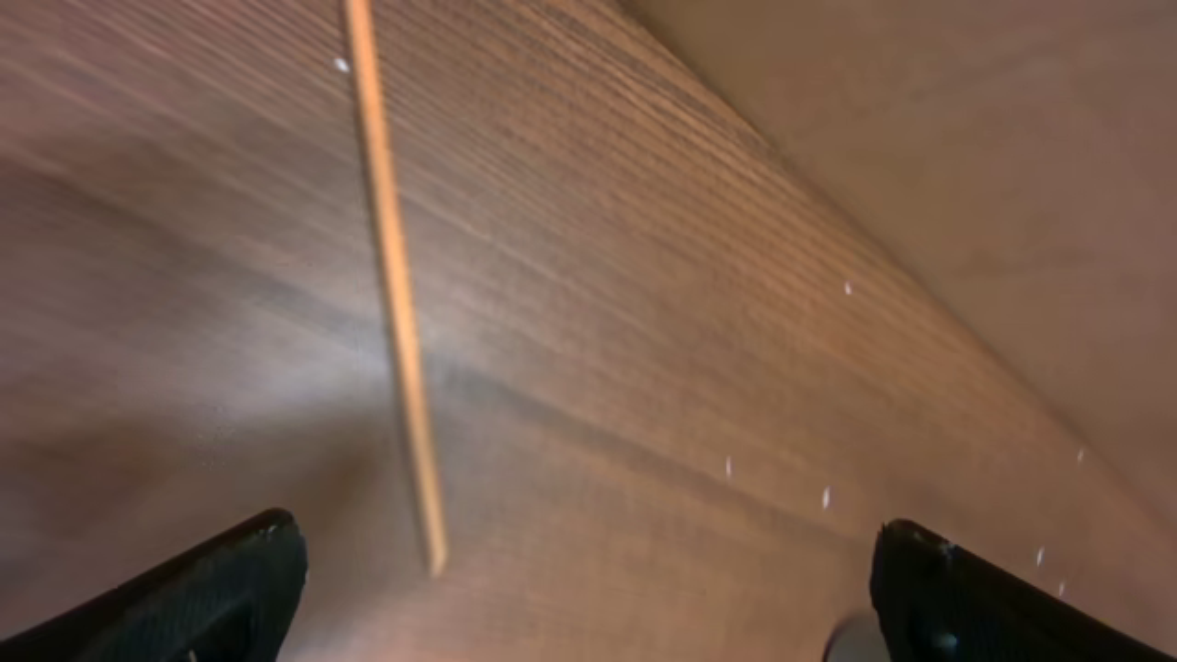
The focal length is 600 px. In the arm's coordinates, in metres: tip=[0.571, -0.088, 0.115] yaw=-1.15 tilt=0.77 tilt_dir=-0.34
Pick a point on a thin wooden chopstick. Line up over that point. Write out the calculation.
Thin wooden chopstick: pixel (361, 37)
Where the gripper would land: (384, 456)
Offset right in the picture ≈ -0.013 m
Offset up in the picture ≈ 0.136 m
Picture right, in the arm's axes = (cos(yaw), sin(yaw)) = (cos(-1.15), sin(-1.15)) = (0.408, -0.913)
Picture up, in the arm's axes = (-sin(yaw), cos(yaw)) = (0.913, 0.408)
Move = offset right × picture right + offset up × picture up = -0.013 × (0.408, -0.913) + 0.136 × (0.913, 0.408) = (0.119, 0.067) m
Target = tip + move = (0.571, -0.088) + (0.119, 0.067) = (0.690, -0.021) m
Distance to move = √(0.119² + 0.067²) = 0.137 m
Lined up before moving (within 0.02 m)? 0.137 ≥ 0.02, so no
